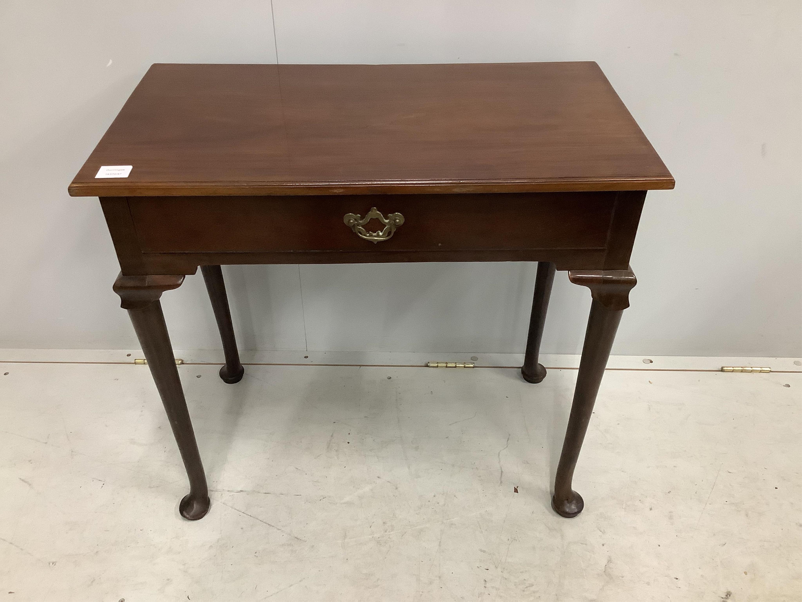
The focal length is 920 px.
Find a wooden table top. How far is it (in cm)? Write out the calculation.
Pixel: (372, 130)
Endpoints: (98, 144), (637, 130)
Apparent span = sqrt((637 - 98)^2 + (144 - 130)^2) = 539 px
Physical span: about 74.3 cm
Distance = focal length * physical span / apparent span = 920 * 74.3 / 539 = 126.8 cm
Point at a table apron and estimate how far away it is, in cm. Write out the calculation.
Pixel: (410, 239)
Endpoints: (113, 231), (634, 227)
Apparent span = sqrt((634 - 113)^2 + (231 - 227)^2) = 521 px
Physical span: about 69.4 cm
Distance = focal length * physical span / apparent span = 920 * 69.4 / 521 = 122.5 cm
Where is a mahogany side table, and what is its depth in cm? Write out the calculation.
Pixel: (372, 193)
Endpoints: (74, 193), (670, 188)
Apparent span = sqrt((670 - 74)^2 + (193 - 188)^2) = 596 px
Physical span: about 80.6 cm
Distance = focal length * physical span / apparent span = 920 * 80.6 / 596 = 124.4 cm
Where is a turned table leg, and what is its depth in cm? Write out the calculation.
Pixel: (590, 373)
Endpoints: (561, 515), (612, 270)
Apparent span = sqrt((612 - 561)^2 + (515 - 270)^2) = 250 px
Physical span: about 36.6 cm
Distance = focal length * physical span / apparent span = 920 * 36.6 / 250 = 134.7 cm
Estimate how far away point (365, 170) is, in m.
1.18
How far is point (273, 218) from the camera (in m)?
1.22
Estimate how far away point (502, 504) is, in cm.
157.5
